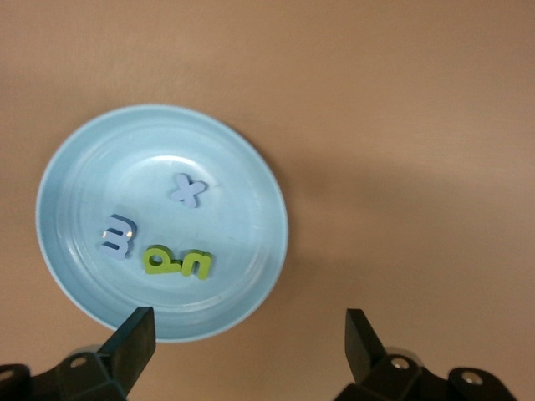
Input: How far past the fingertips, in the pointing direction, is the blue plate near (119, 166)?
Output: 111 mm
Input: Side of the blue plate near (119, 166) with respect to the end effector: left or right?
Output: left
